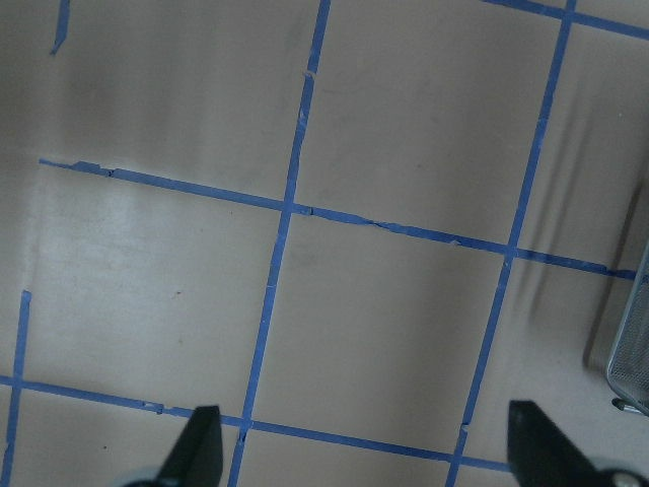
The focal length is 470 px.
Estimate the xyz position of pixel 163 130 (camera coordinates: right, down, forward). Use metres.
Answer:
(-0.161, -0.112, 0.467)

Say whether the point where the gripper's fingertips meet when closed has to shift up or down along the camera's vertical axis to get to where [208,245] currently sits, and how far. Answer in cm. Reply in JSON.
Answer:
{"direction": "up", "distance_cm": 5.6}

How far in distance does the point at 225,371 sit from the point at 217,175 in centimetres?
20.7

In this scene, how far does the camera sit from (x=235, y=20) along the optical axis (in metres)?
0.46

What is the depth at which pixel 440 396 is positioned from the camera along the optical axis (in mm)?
510

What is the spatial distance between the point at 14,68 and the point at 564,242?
578 millimetres

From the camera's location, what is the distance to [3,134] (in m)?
0.46

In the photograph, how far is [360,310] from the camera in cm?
49.6

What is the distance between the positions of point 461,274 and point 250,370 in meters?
0.24

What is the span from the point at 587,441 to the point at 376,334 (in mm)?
269

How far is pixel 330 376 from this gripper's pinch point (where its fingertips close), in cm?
35.5

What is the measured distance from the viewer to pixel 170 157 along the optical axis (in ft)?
1.54

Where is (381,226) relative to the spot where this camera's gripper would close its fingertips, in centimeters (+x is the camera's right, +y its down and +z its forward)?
(4.5, -7.5, 32.4)

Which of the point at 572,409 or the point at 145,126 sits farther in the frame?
the point at 572,409

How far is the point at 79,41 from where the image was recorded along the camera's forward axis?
0.45m

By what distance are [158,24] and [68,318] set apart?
30.9 centimetres

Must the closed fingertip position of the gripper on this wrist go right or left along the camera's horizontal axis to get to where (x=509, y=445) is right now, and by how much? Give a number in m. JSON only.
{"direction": "right", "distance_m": 0.045}

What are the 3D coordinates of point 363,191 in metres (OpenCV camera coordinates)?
(0.037, -0.053, 0.479)

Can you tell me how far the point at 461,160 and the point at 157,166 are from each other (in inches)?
12.03

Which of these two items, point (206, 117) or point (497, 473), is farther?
point (497, 473)

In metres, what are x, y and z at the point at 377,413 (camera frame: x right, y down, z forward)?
(0.055, 0.184, 0.511)

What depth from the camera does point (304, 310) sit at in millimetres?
494

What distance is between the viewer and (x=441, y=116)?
471 millimetres

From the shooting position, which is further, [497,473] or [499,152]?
[497,473]

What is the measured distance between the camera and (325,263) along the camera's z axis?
0.49 metres
